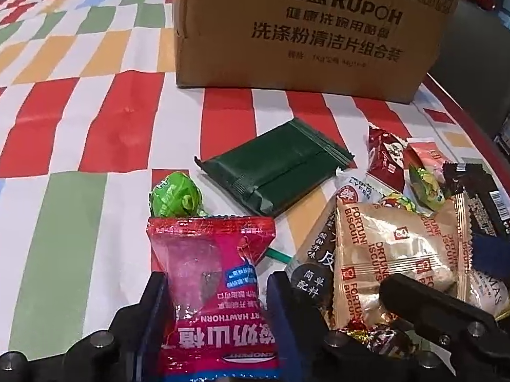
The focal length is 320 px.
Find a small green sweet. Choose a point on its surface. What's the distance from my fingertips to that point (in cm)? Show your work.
Where the fingertips would meet: pixel (217, 282), depth ≈ 13.1 cm
Small green sweet: pixel (177, 197), depth ≈ 13.7 cm
Ahead = object depth − fingertip depth = 13.7 − 13.1 = 0.6 cm
Right of the fingertips ≈ -1.8 cm
Down from the fingertips ≈ -3.6 cm
Distance = √(ahead² + right² + down²) = √(0.6² + (-1.8)² + (-3.6)²) = 4.1 cm
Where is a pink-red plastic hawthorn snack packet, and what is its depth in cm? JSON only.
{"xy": [217, 334], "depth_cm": 9.7}
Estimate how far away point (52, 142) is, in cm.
18.2
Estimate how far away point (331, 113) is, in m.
0.229
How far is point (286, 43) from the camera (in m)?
0.204
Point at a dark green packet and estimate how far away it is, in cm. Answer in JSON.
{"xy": [279, 165], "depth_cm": 17.3}
